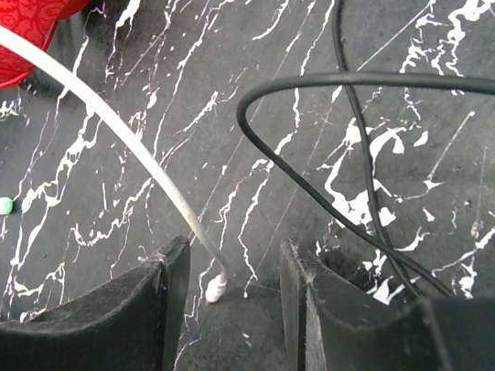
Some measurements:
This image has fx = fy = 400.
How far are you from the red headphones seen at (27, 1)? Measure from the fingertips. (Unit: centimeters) ~19.8 cm
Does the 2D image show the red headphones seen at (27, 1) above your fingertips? yes
